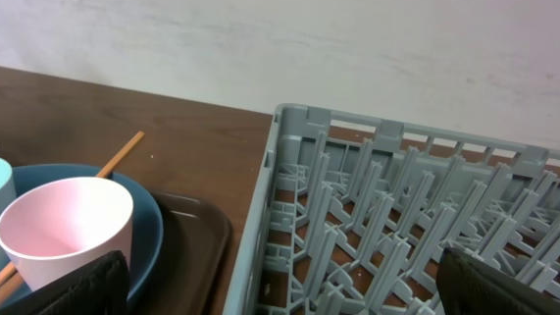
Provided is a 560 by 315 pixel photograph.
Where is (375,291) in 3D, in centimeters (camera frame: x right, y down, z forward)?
(7.6, 10.7, 25.3)

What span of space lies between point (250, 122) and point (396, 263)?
37.9 centimetres

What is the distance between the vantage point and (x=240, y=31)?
0.529 metres

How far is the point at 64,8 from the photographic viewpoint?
0.545 metres

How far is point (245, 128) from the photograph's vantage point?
0.538m

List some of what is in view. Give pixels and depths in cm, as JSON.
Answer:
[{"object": "white-pink cup", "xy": [63, 226], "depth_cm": 23.3}, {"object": "grey dishwasher rack", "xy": [407, 211], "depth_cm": 34.0}]

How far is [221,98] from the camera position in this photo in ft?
1.936

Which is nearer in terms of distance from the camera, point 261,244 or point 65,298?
point 65,298

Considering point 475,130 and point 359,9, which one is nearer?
point 359,9

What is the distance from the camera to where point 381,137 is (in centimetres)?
34.0

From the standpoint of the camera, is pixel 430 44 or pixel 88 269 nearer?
pixel 88 269

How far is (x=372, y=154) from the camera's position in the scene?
353 millimetres

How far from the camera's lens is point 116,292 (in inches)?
3.45

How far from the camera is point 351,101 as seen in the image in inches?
22.17

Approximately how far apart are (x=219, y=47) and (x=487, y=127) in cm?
48.5

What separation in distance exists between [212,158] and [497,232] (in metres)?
0.335

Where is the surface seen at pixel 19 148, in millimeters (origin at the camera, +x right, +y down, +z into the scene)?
(-330, -11, 394)

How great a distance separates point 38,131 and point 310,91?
1.370 ft
